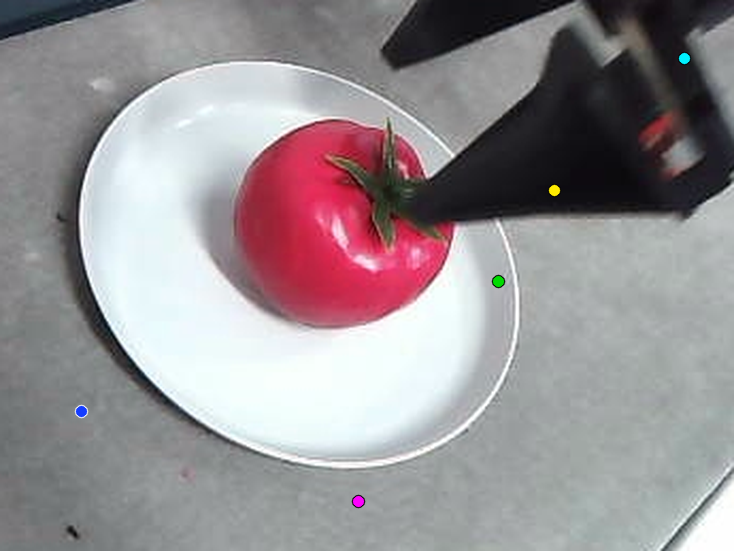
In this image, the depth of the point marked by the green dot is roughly 435 millimeters.
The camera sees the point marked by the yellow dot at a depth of 276 millimeters.
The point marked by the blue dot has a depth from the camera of 341 millimeters.
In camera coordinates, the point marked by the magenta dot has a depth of 367 millimeters.
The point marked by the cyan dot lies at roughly 253 millimeters from the camera.
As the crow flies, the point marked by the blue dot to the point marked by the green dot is 191 millimeters.
